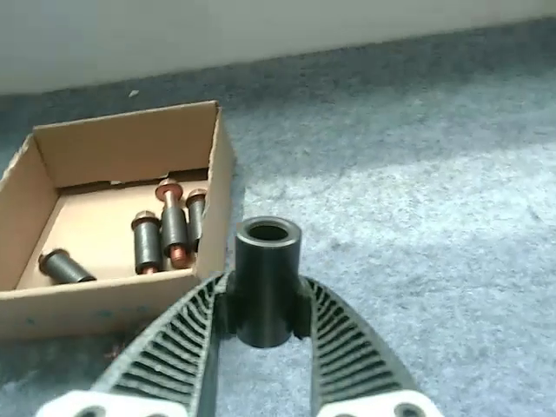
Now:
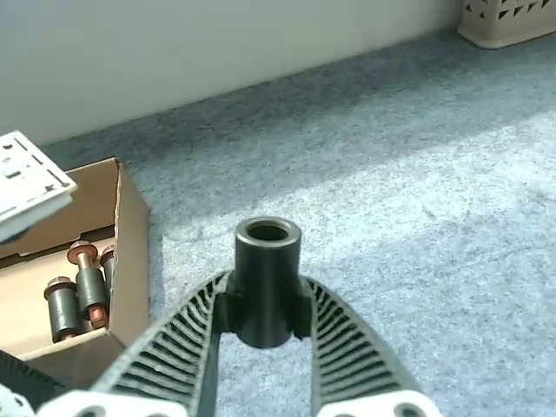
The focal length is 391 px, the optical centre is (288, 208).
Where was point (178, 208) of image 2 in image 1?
[263, 163]
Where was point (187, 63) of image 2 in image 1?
[292, 15]
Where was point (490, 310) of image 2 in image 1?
out of view
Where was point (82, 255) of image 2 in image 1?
[168, 194]
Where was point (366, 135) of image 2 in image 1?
[474, 119]
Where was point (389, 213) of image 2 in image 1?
[488, 206]
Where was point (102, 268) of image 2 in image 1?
[186, 210]
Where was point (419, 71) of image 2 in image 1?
[543, 57]
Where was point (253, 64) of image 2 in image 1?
[359, 24]
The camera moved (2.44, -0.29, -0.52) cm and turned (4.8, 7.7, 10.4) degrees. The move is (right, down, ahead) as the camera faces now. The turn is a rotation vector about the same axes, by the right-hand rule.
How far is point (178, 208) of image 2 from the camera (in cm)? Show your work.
In image 1: (263, 163)
Lens distortion: small
With the camera's turn undone = (263, 163) rotated by (-4.8, -7.7, -10.4) degrees = (205, 205)
Disparity in x = 205 − 178 = 27 px
Pixels from centre = 205 − 288 = -83 px
Depth = (focal length × move right − pixels from centre × move ahead) ÷ disparity = (391 × 2.44 − (-83) × (-0.52)) ÷ 27 = (954.04 − 43.16) ÷ 27 = 910.88 ÷ 27 = 33.7 cm
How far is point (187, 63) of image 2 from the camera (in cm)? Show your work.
In image 1: (292, 15)
Lens distortion: small
With the camera's turn undone = (292, 15) rotated by (-4.8, -7.7, -10.4) degrees = (209, 59)
Disparity in x = 209 − 187 = 22 px
Pixels from centre = 209 − 288 = -79 px
Depth = (focal length × move right − pixels from centre × move ahead) ÷ disparity = (391 × 2.44 − (-79) × (-0.52)) ÷ 22 = (954.04 − 41.08) ÷ 22 = 912.96 ÷ 22 = 41.5 cm
